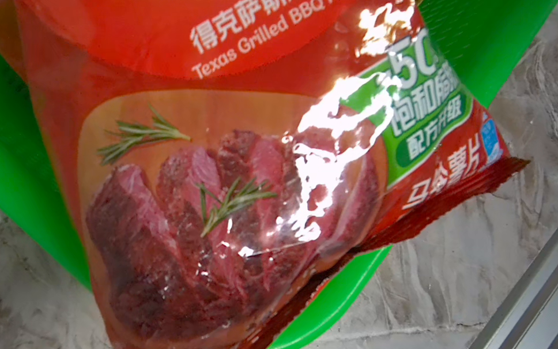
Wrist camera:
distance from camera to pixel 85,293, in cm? 20.7
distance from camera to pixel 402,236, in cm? 13.4
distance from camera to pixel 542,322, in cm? 34.3
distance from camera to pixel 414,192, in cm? 13.4
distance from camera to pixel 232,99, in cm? 10.7
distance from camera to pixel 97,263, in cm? 9.5
